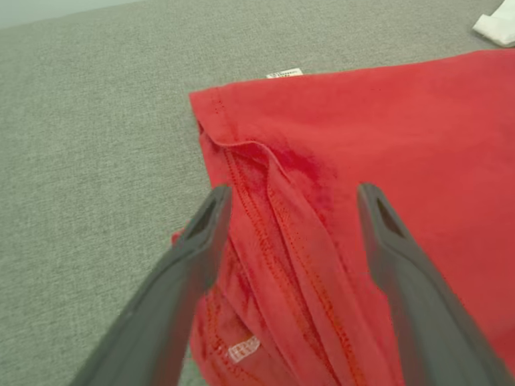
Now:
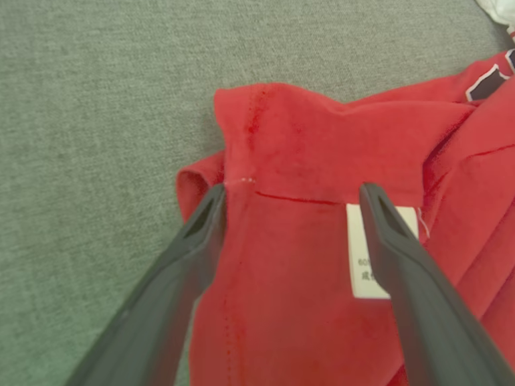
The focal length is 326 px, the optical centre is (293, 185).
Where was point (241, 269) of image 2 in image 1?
[213, 311]
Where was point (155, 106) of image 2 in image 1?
[167, 194]
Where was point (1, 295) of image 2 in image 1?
[58, 324]
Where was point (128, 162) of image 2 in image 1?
[145, 234]
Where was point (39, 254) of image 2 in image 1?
[83, 298]
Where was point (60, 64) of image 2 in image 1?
[112, 174]
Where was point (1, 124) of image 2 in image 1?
[74, 215]
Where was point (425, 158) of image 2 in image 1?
hidden
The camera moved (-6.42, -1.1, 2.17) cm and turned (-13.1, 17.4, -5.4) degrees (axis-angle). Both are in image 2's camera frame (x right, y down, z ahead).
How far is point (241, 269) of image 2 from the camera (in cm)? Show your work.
In image 1: (213, 311)
Lens distortion: small
With the camera's turn undone = (213, 311) rotated by (13.1, -17.4, 5.4) degrees = (95, 228)
Parallax in x = 95 - 241 = -146 px
Pixels from centre = 95 - 293 = -198 px
Depth = (focal length · move right - pixels from centre · move ahead) / parallax = (326 · (-6.42) - (-198) · 2.17) / (-146) = (-2092.92 - (-429.66)) / (-146) = -1663.26 / (-146) = 11.4 cm
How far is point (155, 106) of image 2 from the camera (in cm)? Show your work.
In image 1: (167, 194)
Lens distortion: small
With the camera's turn undone = (167, 194) rotated by (13.1, -17.4, 5.4) degrees = (31, 92)
Parallax in x = 31 - 155 = -124 px
Pixels from centre = 31 - 293 = -262 px
Depth = (focal length · move right - pixels from centre · move ahead) / parallax = (326 · (-6.42) - (-262) · 2.17) / (-124) = (-2092.92 - (-568.54)) / (-124) = -1524.38 / (-124) = 12.3 cm
